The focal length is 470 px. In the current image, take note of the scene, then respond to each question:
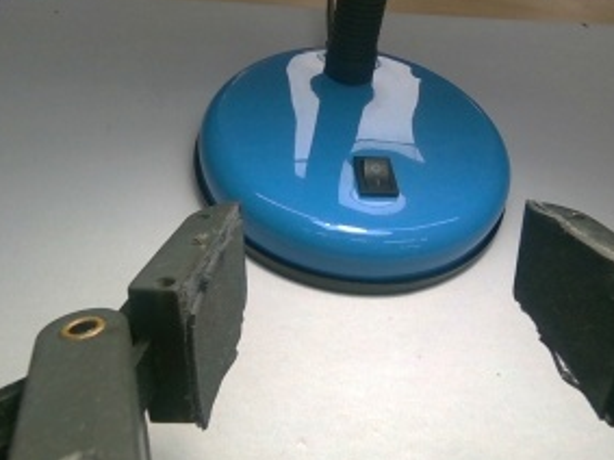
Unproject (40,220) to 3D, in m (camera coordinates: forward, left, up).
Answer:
(0.188, 0.103, 0.004)

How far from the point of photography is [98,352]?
6.2 cm

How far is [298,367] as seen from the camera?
158 mm

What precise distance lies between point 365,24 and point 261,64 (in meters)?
0.054

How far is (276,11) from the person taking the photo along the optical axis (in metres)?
0.318

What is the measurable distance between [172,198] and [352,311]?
0.090 metres

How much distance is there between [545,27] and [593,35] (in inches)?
1.48

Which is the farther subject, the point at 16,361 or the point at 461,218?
the point at 461,218

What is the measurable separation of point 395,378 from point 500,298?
0.058m

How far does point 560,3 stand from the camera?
413 millimetres

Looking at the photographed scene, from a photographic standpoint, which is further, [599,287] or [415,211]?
[415,211]

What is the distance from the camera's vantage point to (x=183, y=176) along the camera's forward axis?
8.28 inches

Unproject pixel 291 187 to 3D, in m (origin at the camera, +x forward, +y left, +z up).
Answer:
(0.179, 0.005, 0.016)

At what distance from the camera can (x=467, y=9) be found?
381 millimetres

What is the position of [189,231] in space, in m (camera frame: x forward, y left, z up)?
(0.087, 0.021, 0.000)

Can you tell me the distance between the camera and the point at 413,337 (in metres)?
0.168

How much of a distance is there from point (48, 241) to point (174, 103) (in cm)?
9.8

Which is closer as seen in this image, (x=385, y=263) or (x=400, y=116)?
(x=385, y=263)

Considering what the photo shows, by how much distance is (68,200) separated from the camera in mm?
196

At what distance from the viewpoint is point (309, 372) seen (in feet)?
0.515

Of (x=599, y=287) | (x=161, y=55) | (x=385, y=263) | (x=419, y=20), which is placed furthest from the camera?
(x=419, y=20)

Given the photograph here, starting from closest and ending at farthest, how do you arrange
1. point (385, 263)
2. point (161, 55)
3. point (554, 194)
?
point (385, 263) < point (554, 194) < point (161, 55)

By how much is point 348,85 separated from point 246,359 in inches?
5.32
